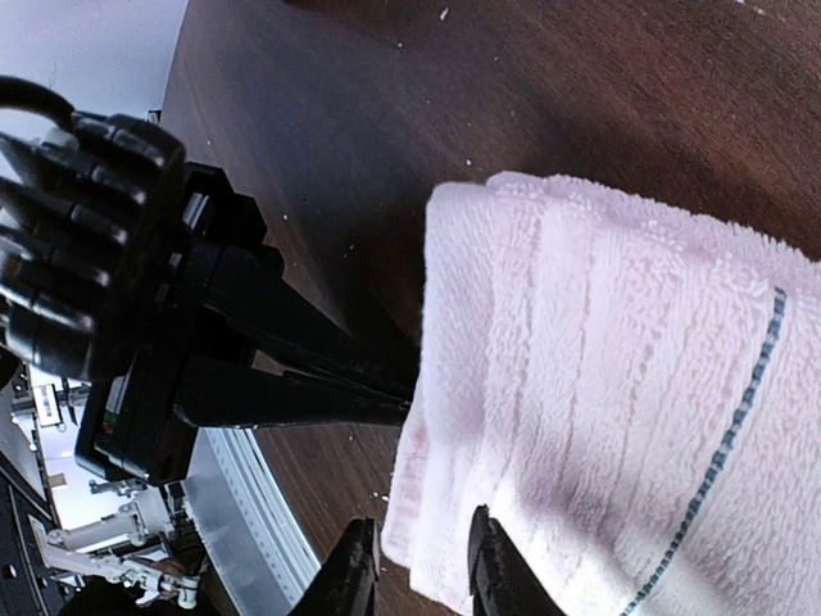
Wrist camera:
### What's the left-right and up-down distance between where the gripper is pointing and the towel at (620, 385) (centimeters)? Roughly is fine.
right: 4cm and up: 4cm

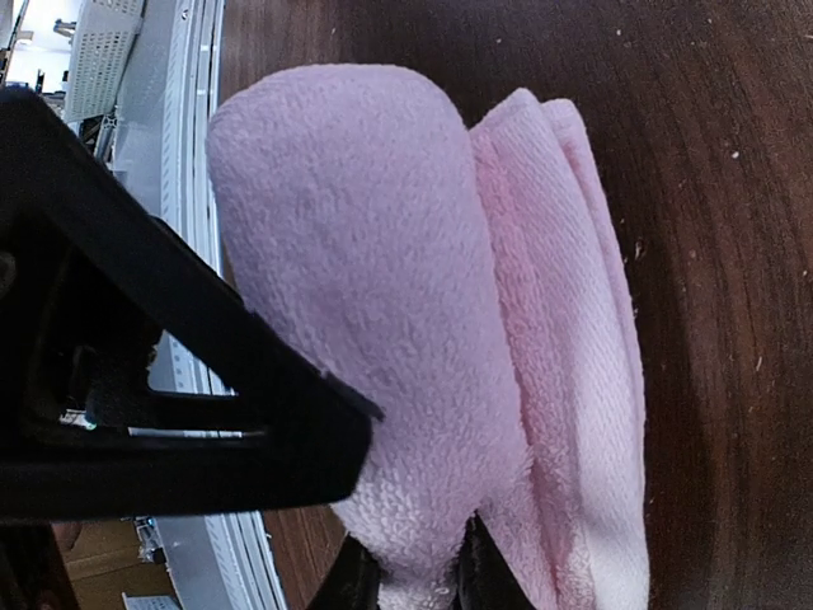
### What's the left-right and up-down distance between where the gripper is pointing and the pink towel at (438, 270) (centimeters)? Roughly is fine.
right: 0cm and up: 6cm

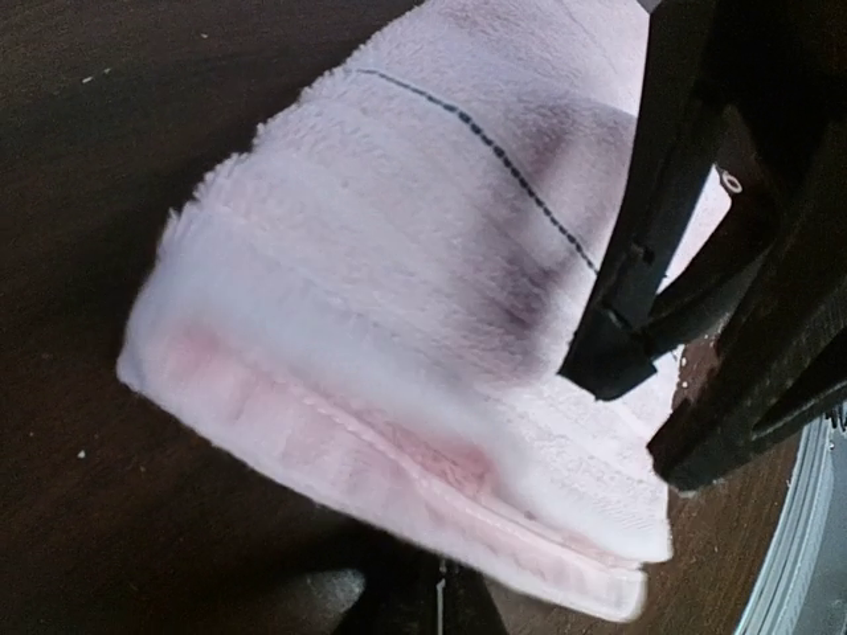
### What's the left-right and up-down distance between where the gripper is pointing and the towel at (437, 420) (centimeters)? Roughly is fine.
left: 0cm and up: 3cm

